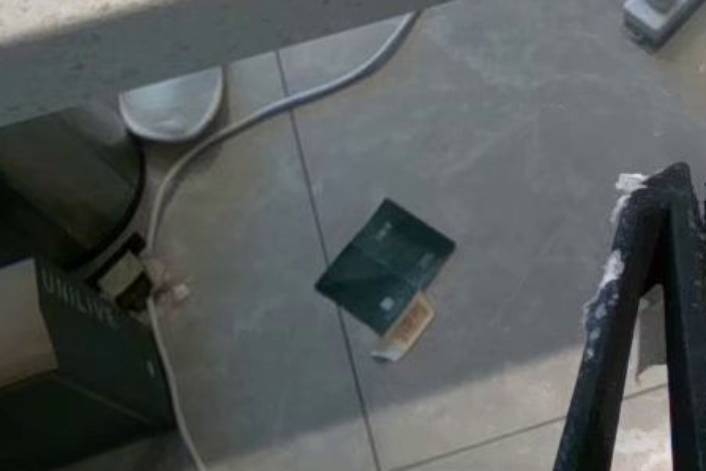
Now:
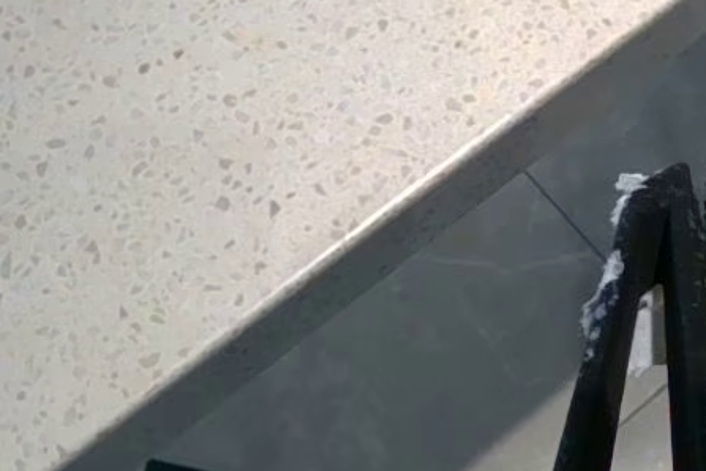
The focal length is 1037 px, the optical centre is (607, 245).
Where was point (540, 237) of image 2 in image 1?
out of view
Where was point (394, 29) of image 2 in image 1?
out of view
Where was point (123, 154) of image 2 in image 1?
out of view
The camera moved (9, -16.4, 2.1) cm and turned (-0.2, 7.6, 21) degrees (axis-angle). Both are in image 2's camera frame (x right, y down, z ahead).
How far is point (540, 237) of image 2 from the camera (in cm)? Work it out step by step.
In image 1: out of view, so can't triangulate
Depth ≈ 118.4 cm
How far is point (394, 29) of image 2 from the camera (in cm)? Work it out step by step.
In image 1: out of view, so can't triangulate
Depth ≈ 31.8 cm
